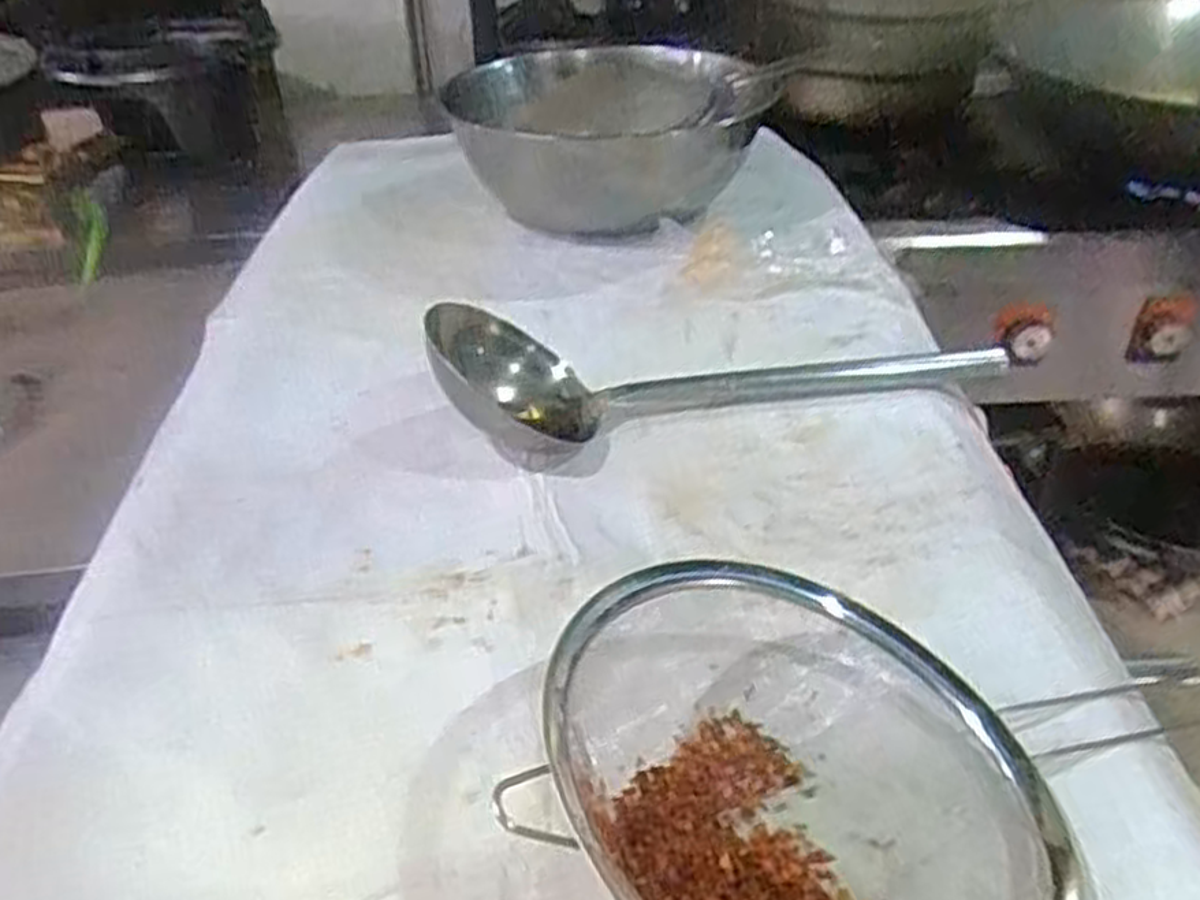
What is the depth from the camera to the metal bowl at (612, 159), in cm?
102.9
